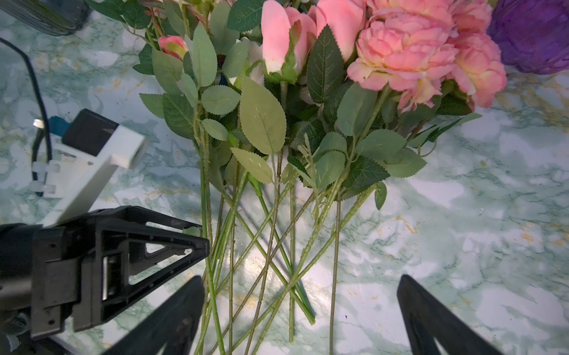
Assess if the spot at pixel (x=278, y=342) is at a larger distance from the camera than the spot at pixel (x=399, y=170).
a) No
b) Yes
b
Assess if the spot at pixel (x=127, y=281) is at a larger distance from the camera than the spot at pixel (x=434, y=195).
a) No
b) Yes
a
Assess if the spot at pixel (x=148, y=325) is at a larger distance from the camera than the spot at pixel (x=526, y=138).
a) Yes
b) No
b
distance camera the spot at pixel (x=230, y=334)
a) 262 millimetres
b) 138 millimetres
a
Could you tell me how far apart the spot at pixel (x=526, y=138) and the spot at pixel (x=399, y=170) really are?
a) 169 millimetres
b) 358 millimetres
a
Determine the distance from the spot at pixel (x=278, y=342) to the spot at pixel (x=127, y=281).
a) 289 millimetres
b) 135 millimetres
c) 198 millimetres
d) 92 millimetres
c
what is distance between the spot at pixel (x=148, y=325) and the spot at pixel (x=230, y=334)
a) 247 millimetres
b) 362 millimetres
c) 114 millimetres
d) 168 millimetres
a
